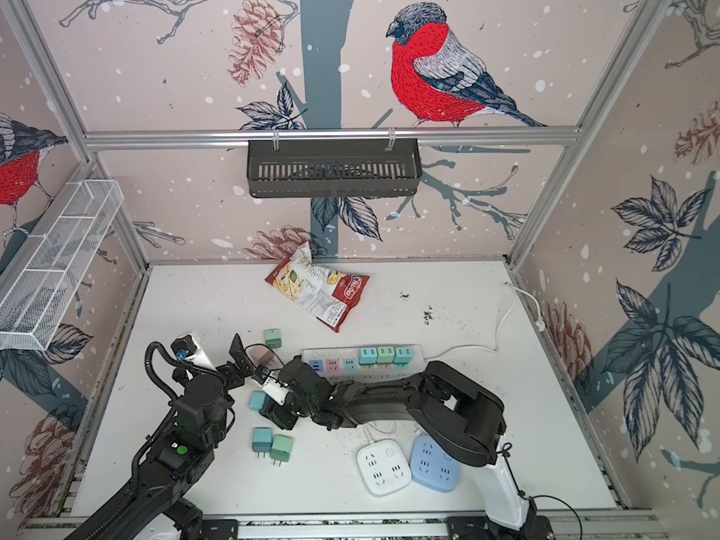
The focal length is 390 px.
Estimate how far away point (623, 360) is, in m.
0.828
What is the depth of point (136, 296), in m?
1.212
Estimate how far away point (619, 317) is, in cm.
82.8
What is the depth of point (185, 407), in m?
0.571
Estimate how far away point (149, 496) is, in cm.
52.5
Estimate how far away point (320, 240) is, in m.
1.229
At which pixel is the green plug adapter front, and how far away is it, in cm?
(281, 446), 84.9 cm
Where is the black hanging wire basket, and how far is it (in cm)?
(384, 166), 95.4 cm
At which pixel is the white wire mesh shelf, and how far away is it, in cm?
(84, 209), 92.1 cm
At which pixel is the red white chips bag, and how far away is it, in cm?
(331, 296), 108.5 cm
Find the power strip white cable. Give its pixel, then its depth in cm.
(540, 324), 111.4 cm
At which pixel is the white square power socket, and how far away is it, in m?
(384, 469), 0.809 m
